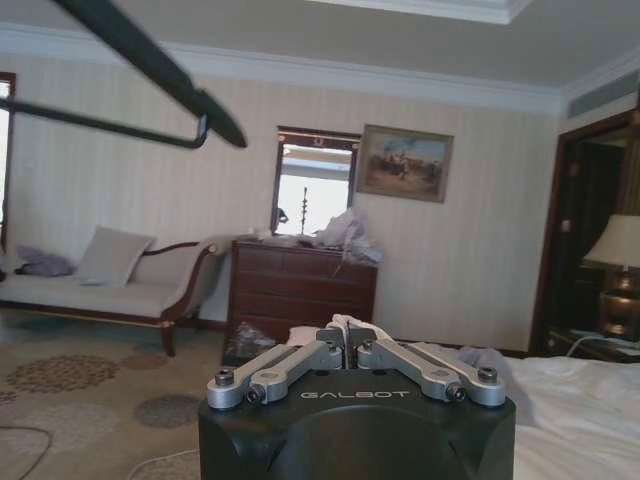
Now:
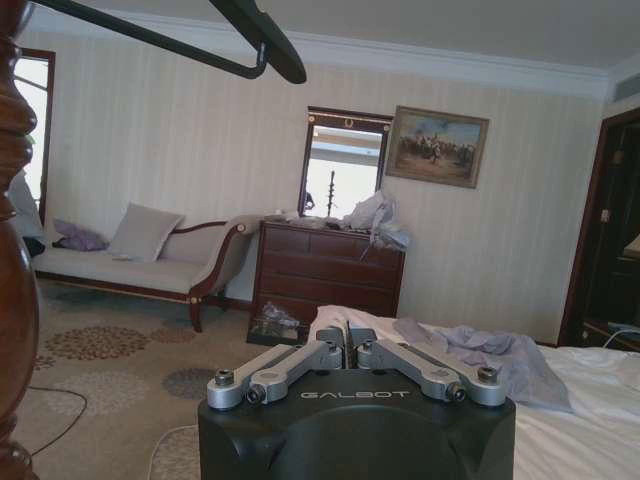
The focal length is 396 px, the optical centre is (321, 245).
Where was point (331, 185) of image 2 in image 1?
[304, 201]
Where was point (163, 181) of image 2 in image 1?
[132, 203]
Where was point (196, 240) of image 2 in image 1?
[167, 262]
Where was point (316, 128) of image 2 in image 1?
[286, 146]
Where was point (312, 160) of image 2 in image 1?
[284, 176]
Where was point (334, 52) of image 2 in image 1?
[302, 73]
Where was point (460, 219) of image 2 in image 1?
[430, 233]
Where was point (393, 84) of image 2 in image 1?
[360, 103]
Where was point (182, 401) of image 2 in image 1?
[155, 431]
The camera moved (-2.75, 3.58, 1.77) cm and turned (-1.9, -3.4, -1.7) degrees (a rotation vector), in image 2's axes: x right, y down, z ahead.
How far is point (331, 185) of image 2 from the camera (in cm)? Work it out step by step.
Same point in image 1: (304, 201)
Lens distortion: small
Corrected for the turn = (304, 201) rotated by (1.9, 3.4, 1.7) degrees = (329, 188)
Disparity in y = 188 − 185 = 3 px, too small to triangulate
Depth ≈ 347.0 cm
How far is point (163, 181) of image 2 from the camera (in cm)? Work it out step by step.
Same point in image 1: (132, 203)
Lens distortion: small
Corrected for the turn = (132, 203) rotated by (1.9, 3.4, 1.7) degrees = (161, 186)
Disparity in y = 186 − 181 = 5 px, too small to triangulate
Depth ≈ 354.7 cm
